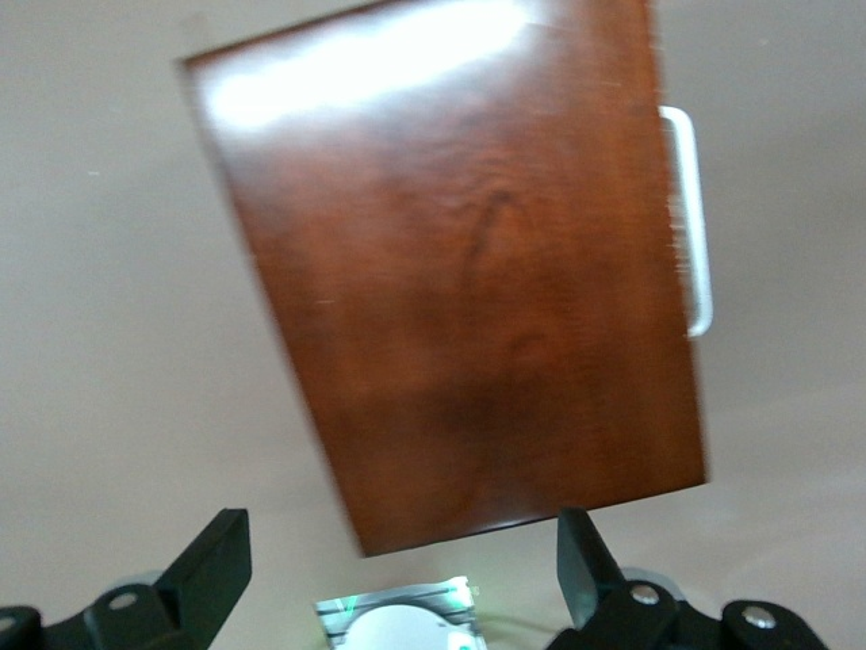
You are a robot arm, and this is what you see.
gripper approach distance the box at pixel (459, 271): 16.3 centimeters
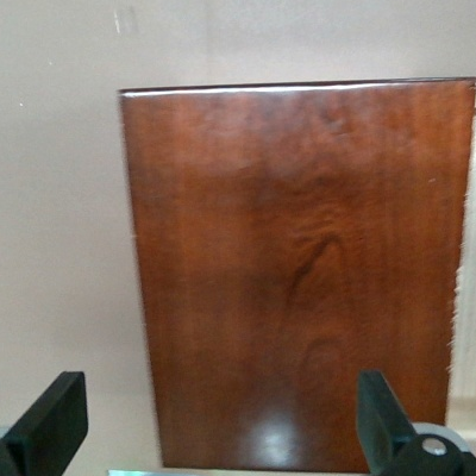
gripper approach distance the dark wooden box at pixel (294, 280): 20.3 centimeters
